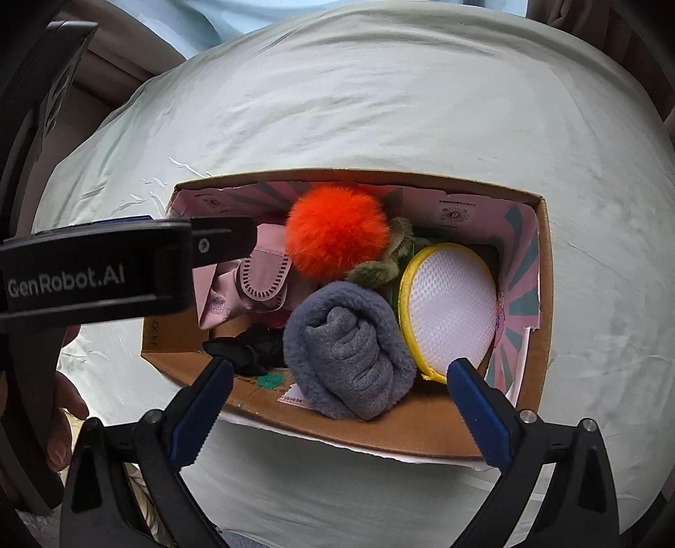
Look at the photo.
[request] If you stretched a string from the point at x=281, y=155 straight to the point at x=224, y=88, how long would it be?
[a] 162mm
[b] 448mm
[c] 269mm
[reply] [c]
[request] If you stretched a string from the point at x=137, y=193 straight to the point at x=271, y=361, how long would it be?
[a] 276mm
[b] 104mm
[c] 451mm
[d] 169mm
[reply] [c]
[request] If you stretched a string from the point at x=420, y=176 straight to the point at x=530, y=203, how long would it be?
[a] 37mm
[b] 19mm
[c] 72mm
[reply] [c]
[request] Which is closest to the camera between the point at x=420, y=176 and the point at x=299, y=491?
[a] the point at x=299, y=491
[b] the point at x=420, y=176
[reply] [b]
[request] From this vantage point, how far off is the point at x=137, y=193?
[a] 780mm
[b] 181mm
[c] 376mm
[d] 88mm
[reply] [c]
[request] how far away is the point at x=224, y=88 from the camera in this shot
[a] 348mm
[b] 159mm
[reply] [a]
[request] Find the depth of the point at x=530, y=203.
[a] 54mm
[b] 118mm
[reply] [b]
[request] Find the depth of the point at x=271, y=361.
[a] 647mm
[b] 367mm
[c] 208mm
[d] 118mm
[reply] [c]
